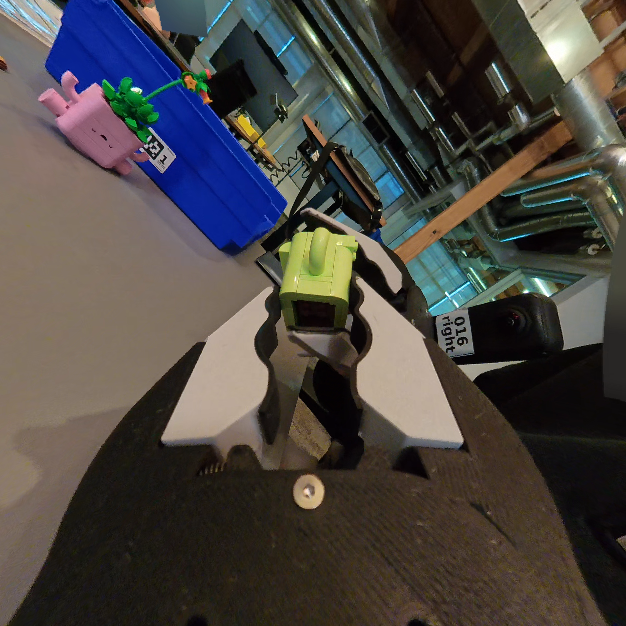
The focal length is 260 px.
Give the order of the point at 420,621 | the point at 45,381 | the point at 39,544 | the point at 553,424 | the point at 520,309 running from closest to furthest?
the point at 420,621, the point at 39,544, the point at 45,381, the point at 520,309, the point at 553,424

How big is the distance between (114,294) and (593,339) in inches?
142.83

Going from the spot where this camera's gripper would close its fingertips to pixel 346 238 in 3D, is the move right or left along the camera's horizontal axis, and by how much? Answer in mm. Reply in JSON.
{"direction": "right", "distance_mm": 18}

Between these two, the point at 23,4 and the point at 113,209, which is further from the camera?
the point at 23,4

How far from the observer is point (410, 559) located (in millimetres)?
42

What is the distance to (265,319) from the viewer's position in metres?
0.105

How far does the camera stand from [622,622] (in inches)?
4.83

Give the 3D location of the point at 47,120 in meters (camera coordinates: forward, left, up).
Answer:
(0.240, 0.242, 0.176)

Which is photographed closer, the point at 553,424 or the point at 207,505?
the point at 207,505

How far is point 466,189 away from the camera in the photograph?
368.6cm

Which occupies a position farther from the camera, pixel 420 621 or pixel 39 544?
pixel 39 544

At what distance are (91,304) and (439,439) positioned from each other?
19.5cm

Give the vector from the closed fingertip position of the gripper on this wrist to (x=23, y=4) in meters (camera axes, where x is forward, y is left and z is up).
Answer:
(0.207, 0.396, 0.408)

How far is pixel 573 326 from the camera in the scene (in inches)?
98.06

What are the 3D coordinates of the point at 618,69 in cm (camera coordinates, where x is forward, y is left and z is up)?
(215.3, -250.3, 199.3)

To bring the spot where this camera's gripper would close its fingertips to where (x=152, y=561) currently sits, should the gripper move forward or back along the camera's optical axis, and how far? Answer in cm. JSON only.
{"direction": "back", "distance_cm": 11.1}

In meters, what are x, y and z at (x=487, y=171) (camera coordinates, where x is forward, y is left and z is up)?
(3.456, -2.293, 1.864)

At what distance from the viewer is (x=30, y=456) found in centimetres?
10.0

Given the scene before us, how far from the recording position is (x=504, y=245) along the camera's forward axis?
380.1 cm

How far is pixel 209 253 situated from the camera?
1.105 ft

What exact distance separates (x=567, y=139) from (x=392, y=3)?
2.963 metres

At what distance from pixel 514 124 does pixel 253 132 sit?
10.074ft

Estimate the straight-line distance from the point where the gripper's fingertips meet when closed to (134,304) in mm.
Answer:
132

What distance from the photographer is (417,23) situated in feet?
11.267

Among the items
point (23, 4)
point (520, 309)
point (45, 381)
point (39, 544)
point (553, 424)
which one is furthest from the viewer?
point (23, 4)

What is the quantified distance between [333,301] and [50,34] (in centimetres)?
57.9

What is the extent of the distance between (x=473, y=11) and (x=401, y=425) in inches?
172.81
